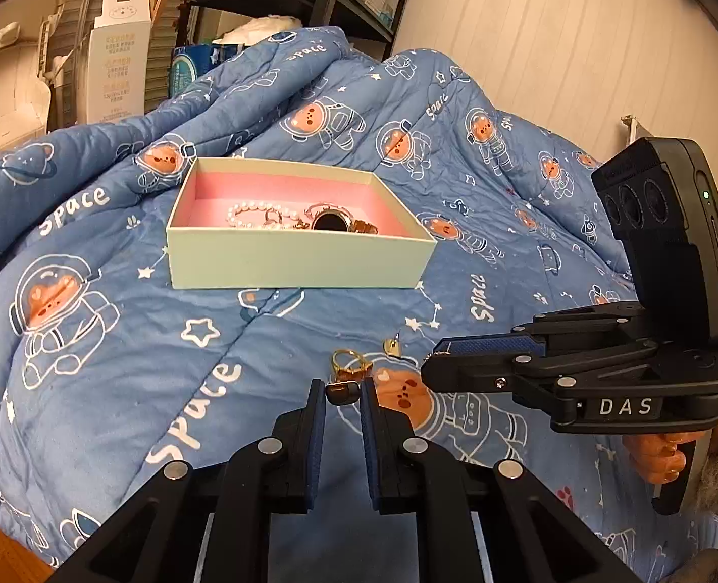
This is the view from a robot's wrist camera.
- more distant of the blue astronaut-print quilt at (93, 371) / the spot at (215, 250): The spot at (215, 250)
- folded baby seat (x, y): Not visible
